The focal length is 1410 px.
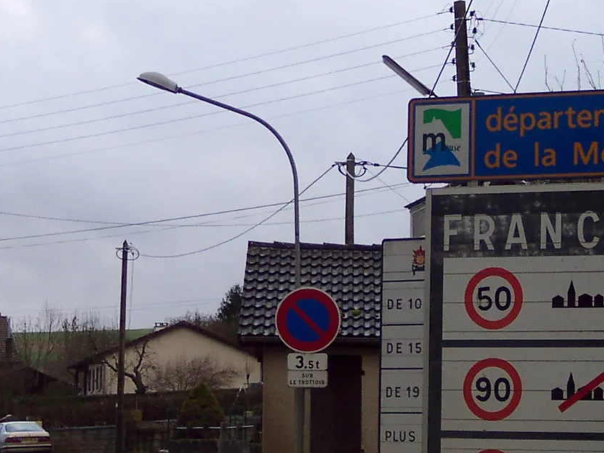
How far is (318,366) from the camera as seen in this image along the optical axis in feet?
56.0

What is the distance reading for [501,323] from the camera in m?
8.43

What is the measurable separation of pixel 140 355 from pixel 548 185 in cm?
6727

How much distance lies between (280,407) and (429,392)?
38.3ft

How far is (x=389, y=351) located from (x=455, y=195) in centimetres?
481

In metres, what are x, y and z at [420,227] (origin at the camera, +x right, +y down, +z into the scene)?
(1.37, 0.02, 16.38)

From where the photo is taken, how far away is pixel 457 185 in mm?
8661

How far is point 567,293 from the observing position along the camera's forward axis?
8267 mm

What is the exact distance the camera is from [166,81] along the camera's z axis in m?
22.8

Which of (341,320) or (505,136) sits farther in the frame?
(341,320)

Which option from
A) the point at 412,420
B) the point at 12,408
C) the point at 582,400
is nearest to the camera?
the point at 582,400

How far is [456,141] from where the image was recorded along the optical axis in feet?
27.6

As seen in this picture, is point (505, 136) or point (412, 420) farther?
point (412, 420)

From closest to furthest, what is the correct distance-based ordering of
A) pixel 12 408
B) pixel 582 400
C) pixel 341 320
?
pixel 582 400
pixel 341 320
pixel 12 408

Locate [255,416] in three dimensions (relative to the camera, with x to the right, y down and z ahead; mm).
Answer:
(-1496, 6170, 47126)

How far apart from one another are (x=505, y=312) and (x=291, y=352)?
9321 millimetres

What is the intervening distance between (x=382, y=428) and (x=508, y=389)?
17.8 ft

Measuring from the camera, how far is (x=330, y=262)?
2206cm

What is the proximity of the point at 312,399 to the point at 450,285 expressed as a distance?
12.2m

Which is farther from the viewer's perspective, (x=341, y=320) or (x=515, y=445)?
(x=341, y=320)

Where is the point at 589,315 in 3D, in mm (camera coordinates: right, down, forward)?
(1674, 517, 8223)

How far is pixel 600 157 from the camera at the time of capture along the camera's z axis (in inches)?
313

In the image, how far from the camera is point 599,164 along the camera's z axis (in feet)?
26.1
